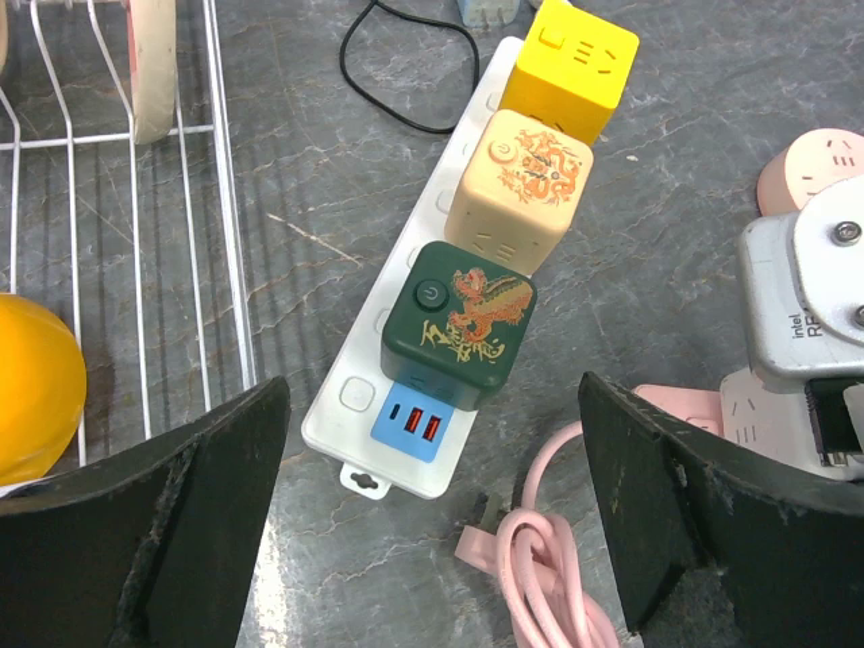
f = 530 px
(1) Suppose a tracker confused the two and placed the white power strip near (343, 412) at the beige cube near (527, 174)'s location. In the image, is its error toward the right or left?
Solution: Right
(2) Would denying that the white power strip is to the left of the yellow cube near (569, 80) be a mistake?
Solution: Yes
